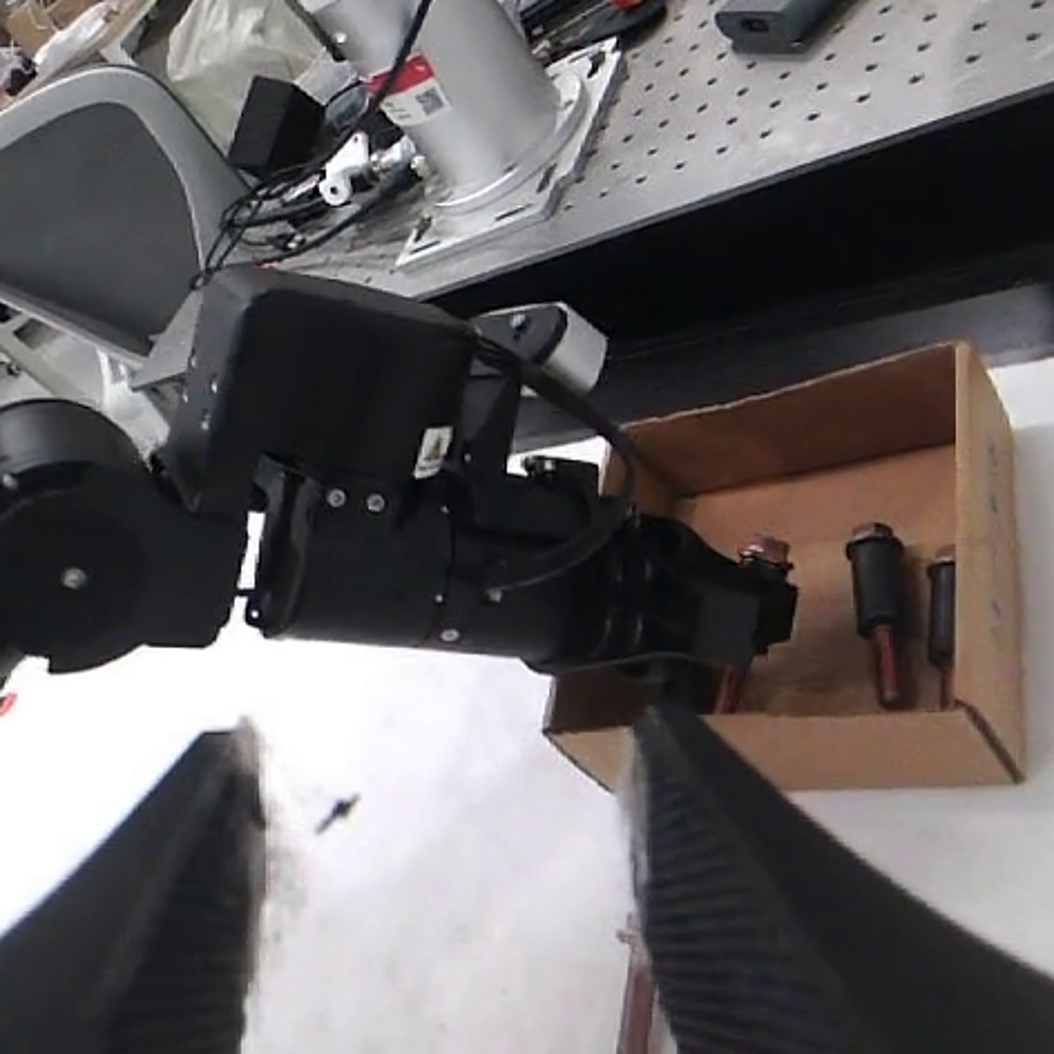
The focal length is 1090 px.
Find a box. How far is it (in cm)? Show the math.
Location: (901, 441)
Edge pixels: (804, 385), (908, 785)
Apparent size = sqrt((908 - 804)**2 + (785 - 385)**2) = 413 px
True size ~ 15.4 cm
Depth = focal length * true size / apparent size = 1090 * 15.4 / 413 = 40.6 cm
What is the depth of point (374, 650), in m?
0.57
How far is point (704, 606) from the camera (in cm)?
34.1
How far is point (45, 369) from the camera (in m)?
2.38
